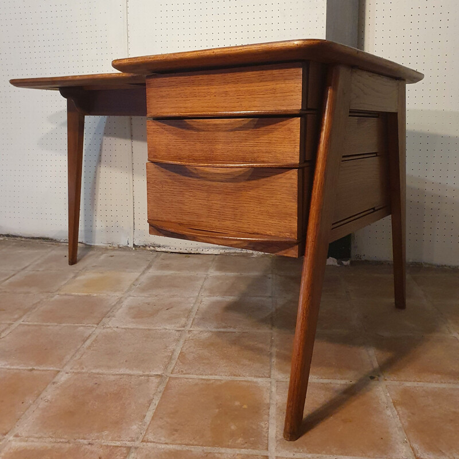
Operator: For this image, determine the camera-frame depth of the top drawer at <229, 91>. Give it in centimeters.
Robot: 157.7 cm
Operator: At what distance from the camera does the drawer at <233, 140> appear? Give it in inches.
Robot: 62.7 in
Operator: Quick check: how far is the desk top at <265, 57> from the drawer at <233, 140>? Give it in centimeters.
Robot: 20.3 cm
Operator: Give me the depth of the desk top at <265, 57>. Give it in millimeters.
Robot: 1476 mm
